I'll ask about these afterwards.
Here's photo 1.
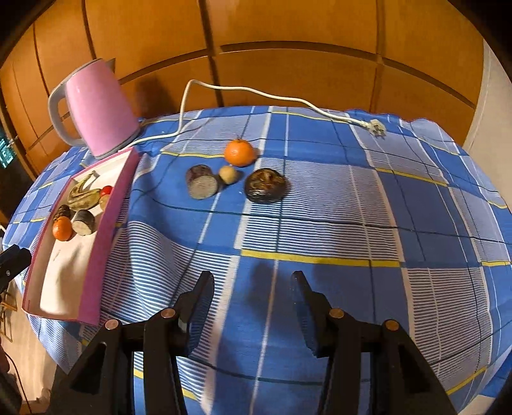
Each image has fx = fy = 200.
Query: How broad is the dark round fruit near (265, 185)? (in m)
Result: 0.050 m, roughly.
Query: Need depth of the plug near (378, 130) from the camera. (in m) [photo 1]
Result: The camera is 0.291 m from the plug near (378, 130).
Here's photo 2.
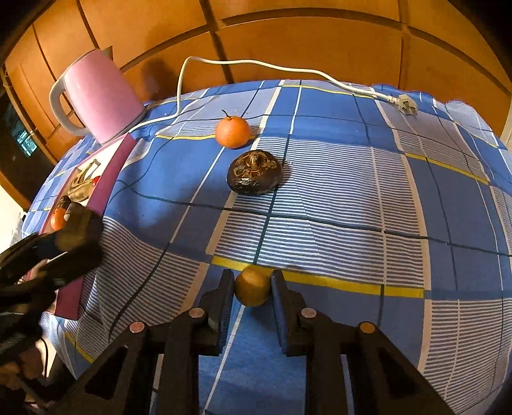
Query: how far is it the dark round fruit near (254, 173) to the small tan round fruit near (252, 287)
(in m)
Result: ~0.090 m
